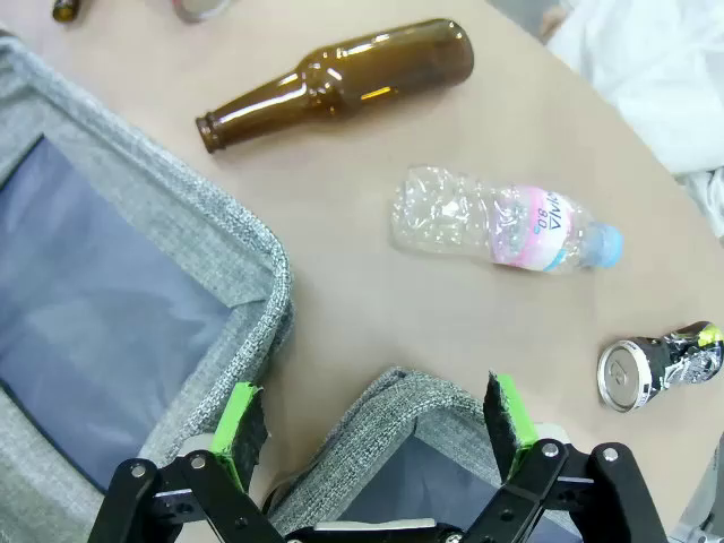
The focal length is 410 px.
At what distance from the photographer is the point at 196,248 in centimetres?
23.9

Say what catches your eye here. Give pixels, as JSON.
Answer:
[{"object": "crushed clear plastic bottle", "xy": [498, 226]}]

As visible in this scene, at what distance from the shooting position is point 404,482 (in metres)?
0.243

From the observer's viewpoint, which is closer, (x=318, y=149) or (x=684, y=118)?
(x=318, y=149)

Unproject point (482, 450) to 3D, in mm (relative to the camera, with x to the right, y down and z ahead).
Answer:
(80, 113, 249)

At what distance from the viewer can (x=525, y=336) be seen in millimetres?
282

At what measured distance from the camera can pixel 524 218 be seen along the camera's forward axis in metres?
0.274

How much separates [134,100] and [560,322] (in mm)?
371

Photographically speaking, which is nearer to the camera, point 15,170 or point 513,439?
point 513,439

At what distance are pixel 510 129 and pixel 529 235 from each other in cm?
9.7

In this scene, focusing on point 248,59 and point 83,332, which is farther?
point 248,59

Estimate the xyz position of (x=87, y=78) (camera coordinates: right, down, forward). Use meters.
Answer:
(-0.229, -0.168, 0.256)

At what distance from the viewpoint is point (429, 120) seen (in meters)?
0.293

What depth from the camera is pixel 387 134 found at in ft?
0.938

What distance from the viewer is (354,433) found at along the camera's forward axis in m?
0.179

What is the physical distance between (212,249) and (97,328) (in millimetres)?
98

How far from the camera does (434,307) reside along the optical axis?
0.274m

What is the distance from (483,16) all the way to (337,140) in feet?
0.669
